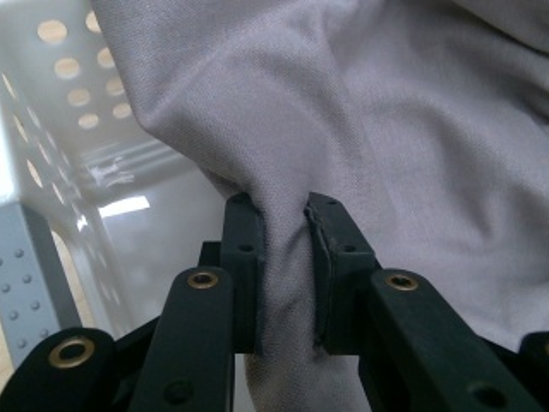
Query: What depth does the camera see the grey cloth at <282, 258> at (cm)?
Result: Approx. 9.2 cm
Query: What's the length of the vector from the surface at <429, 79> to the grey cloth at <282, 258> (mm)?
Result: Approx. 128 mm
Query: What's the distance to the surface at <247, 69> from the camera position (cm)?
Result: Approx. 11.1 cm
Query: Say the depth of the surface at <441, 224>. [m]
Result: Approx. 0.167 m
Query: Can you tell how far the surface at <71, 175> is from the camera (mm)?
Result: Approx. 150 mm
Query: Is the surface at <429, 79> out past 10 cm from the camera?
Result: Yes
